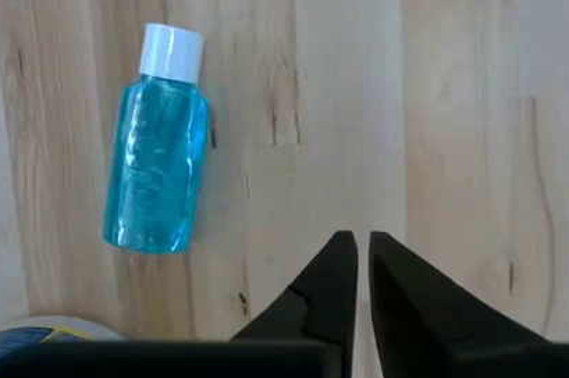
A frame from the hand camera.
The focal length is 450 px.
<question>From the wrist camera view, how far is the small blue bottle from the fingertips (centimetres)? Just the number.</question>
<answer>10.5</answer>
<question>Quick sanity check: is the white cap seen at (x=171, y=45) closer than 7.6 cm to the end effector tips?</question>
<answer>no</answer>
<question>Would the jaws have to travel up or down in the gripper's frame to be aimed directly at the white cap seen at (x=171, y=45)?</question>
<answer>up</answer>
